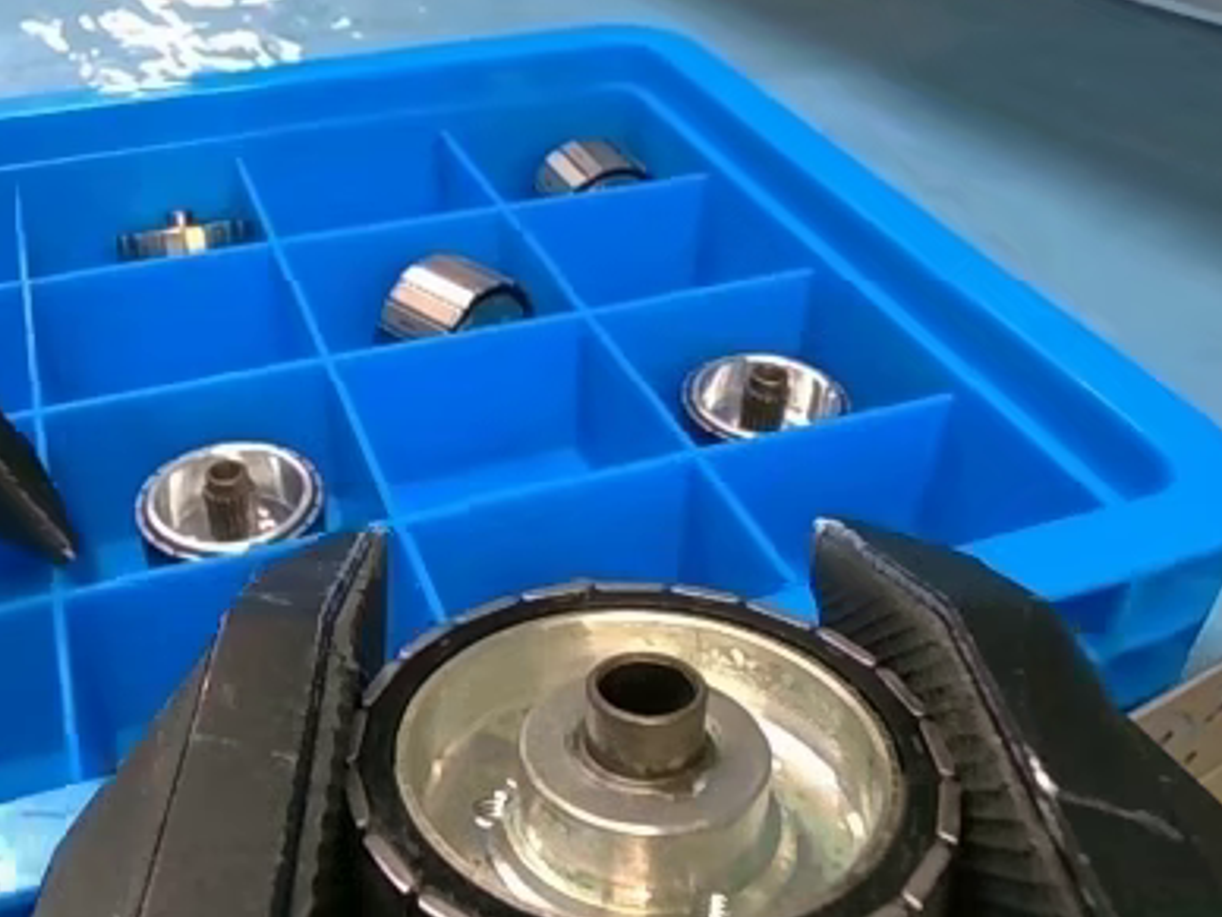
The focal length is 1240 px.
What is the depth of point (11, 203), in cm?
27.4
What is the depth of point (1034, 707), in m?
0.070
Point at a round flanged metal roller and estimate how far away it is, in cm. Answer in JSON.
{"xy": [653, 811], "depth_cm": 6.5}
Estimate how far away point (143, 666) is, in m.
0.187
